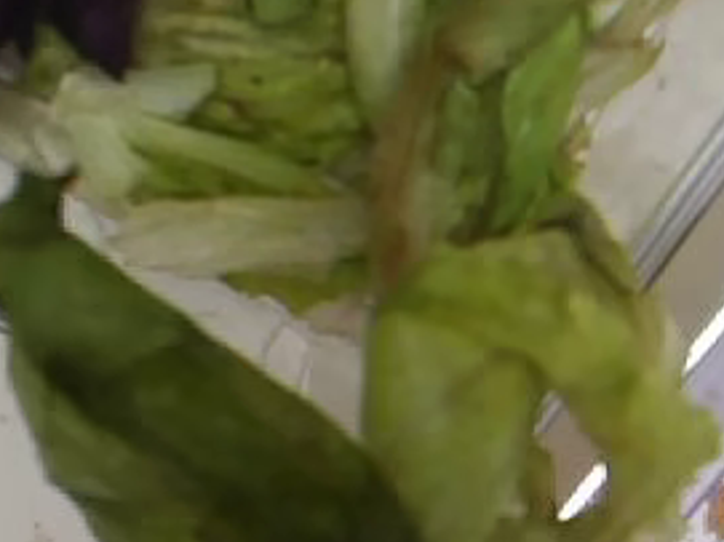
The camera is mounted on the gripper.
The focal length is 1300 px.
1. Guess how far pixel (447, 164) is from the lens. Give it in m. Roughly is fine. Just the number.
0.18
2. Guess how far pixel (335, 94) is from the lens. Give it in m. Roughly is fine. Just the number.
0.19
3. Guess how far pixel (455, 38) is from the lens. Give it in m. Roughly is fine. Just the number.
0.18
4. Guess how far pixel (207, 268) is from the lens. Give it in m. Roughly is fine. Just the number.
0.19
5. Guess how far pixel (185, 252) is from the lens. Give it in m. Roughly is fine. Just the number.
0.19
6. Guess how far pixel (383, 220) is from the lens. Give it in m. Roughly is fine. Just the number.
0.19
